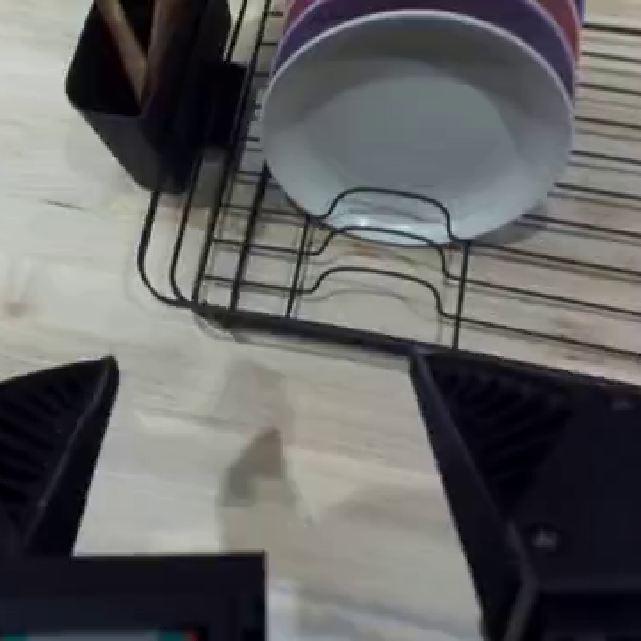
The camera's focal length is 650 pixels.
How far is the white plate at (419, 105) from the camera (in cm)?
35.6
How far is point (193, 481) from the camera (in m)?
0.418
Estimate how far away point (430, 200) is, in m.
0.404
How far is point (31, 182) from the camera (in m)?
0.487
